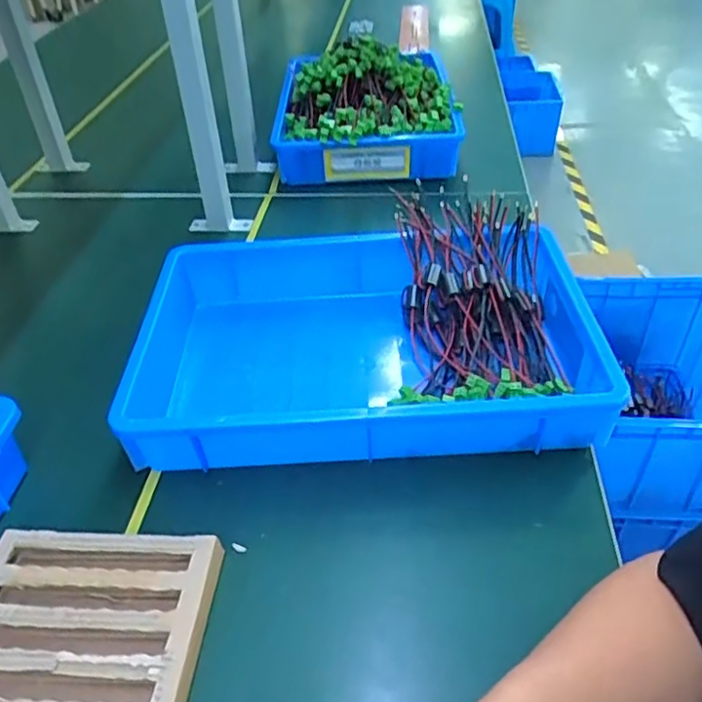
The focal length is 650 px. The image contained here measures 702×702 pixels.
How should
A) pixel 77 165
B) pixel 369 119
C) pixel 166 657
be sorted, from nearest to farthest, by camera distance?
pixel 166 657 < pixel 369 119 < pixel 77 165

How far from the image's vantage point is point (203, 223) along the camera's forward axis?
88.9 cm

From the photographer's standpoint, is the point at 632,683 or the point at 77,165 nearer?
the point at 632,683

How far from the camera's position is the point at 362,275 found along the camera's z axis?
2.452ft

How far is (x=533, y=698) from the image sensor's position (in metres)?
0.347

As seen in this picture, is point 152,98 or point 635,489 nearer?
point 152,98

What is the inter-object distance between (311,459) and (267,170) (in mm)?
573

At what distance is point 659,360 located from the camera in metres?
1.399

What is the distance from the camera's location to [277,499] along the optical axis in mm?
571

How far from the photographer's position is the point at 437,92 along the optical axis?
0.943 m

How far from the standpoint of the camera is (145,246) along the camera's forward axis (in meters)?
0.912

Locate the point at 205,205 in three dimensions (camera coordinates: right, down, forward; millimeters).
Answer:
(-196, -196, 876)

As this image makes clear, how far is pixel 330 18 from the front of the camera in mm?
1958

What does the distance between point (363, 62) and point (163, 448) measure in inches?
25.20

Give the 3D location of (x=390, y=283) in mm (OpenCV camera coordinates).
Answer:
(45, -78, 747)

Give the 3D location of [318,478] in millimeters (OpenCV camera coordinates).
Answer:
(-29, 114, 586)

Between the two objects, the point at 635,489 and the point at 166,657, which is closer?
the point at 166,657

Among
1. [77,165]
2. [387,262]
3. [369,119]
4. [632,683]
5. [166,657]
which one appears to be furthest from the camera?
[77,165]

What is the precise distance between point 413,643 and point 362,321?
37.4cm

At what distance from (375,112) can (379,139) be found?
0.037m

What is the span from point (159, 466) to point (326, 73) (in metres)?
0.624

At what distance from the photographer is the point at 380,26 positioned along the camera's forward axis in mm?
1361

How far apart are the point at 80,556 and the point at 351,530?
0.216 metres
